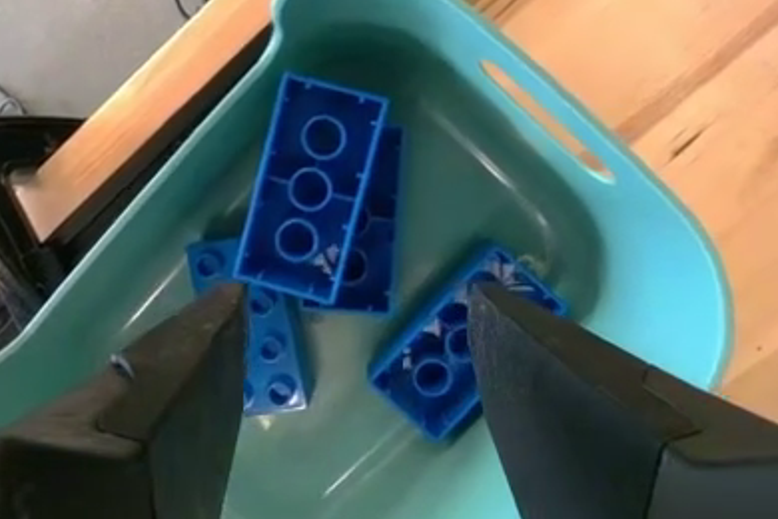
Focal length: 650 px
If you convert top-origin pixel y to y-up coordinates using y' = height - y, which has the larger y', the blue block near (328, 116) or the blue brick near (278, 376)?
A) the blue brick B) the blue block
-> B
In a top-to-bottom list of what's in the photo, would the blue block near (328, 116) be placed after the blue brick near (278, 376)?
A) yes B) no
-> B
